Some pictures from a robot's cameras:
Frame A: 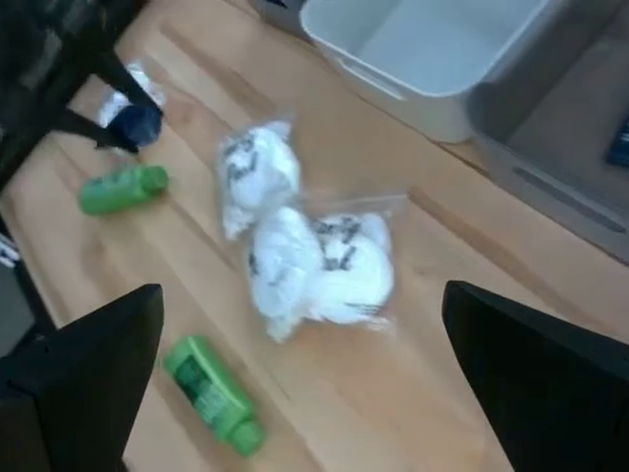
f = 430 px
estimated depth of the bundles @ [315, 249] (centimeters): 28.7
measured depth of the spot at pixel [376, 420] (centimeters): 29.0
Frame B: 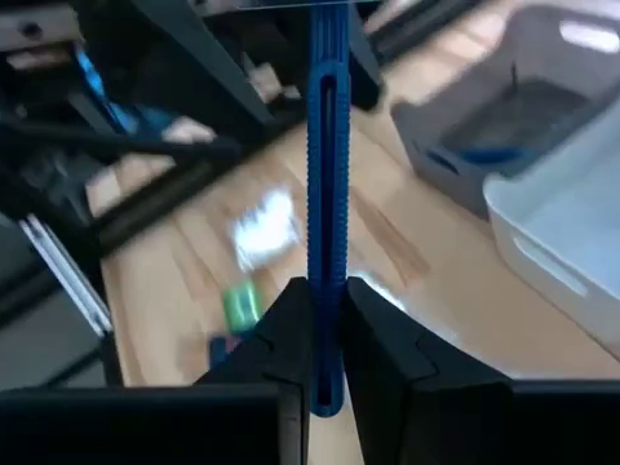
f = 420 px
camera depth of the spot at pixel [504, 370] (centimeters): 31.8
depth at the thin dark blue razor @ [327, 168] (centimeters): 9.7
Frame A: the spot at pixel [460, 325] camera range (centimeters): 11.4
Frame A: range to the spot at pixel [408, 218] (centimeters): 31.9
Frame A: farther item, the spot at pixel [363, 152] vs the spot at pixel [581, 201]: spot at pixel [363, 152]
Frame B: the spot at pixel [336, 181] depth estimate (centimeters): 9.8
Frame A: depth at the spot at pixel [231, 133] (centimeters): 40.0
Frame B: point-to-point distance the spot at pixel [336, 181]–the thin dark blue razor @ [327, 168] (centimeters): 0.4
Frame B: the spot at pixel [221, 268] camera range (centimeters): 47.5
